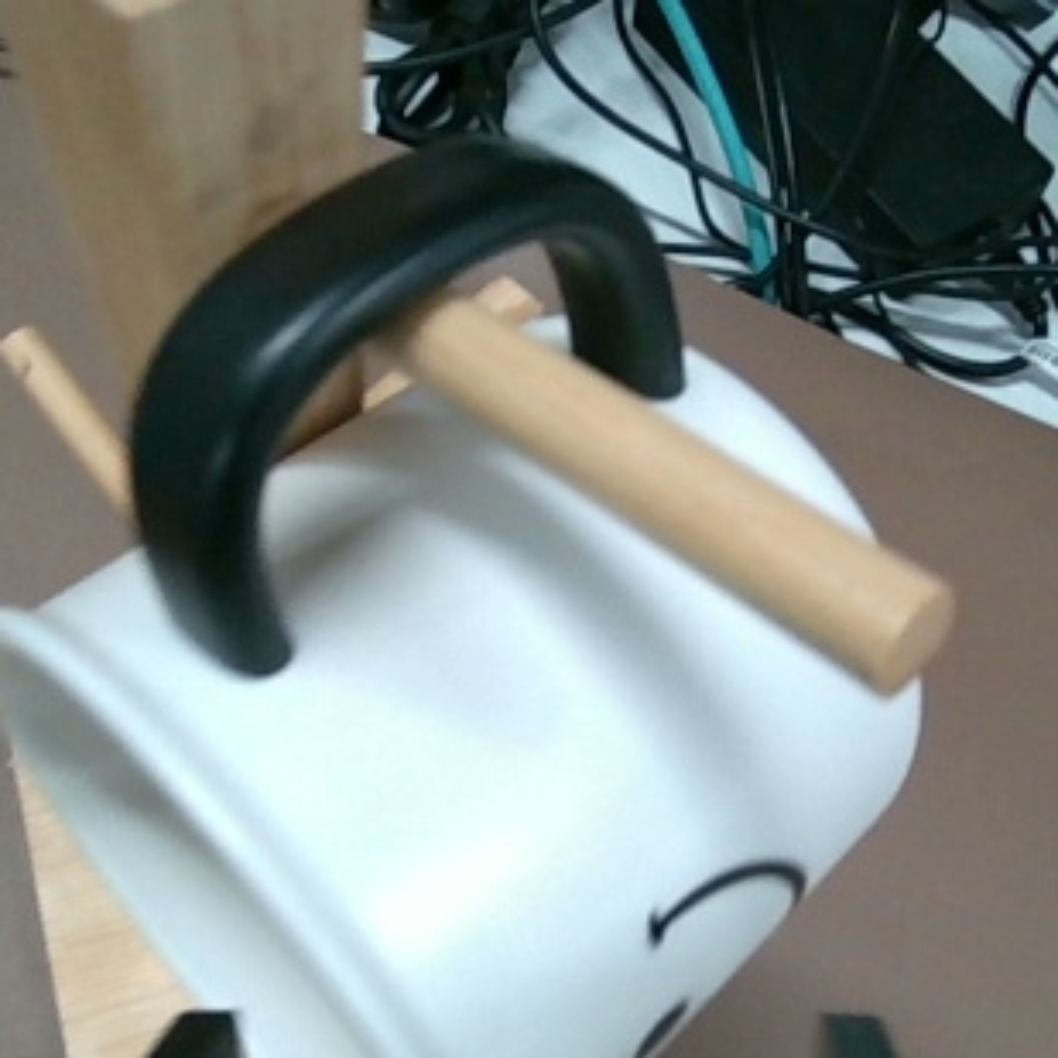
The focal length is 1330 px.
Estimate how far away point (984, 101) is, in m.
0.554
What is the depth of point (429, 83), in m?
0.539
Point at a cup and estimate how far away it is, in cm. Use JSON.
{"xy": [467, 837], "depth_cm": 12.8}
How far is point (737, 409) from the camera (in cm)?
16.2
